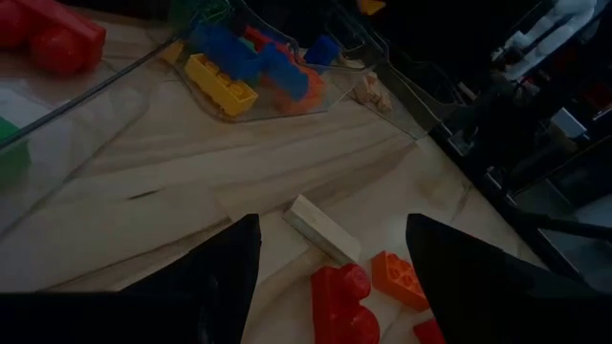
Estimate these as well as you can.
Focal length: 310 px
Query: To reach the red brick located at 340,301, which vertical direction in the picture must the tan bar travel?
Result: Down.
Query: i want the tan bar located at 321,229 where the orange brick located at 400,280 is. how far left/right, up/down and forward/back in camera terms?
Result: 75 mm to the right; 51 mm down; 15 mm forward.
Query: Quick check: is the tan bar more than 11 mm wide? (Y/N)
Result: Y.
